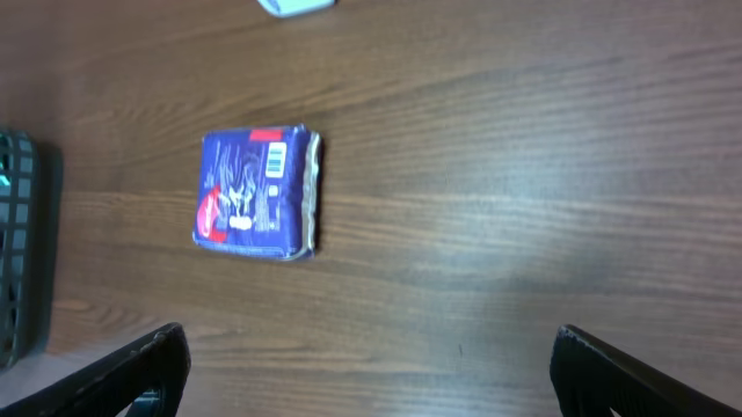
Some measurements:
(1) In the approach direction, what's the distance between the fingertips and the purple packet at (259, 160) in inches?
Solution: 11.2
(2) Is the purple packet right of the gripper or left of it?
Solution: left
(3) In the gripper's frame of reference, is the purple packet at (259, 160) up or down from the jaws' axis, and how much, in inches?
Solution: down 1.6
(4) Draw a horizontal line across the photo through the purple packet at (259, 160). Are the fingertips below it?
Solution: yes
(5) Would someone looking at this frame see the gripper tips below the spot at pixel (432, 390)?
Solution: no
